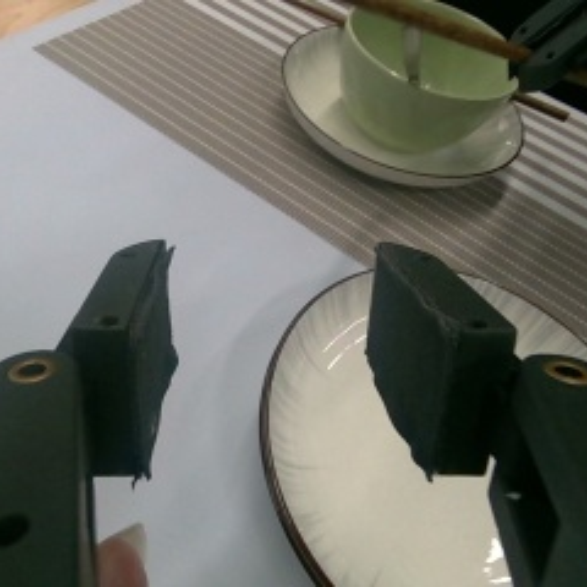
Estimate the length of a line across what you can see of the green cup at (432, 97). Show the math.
Real span ≈ 10.1 cm
Edges: (340, 66), (490, 118)
Apparent span = sqrt((490 - 340)^2 + (118 - 66)^2) = 159 px
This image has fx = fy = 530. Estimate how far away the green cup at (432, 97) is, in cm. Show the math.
Distance from the camera = focal length * real span / apparent span = 530 * 10.1 / 159 = 33.7 cm
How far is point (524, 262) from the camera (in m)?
0.342
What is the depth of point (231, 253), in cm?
30.7
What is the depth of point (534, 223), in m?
0.367
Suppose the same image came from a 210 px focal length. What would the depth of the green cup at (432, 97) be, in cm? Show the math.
Distance from the camera = focal length * real span / apparent span = 210 * 10.1 / 159 = 13.3 cm
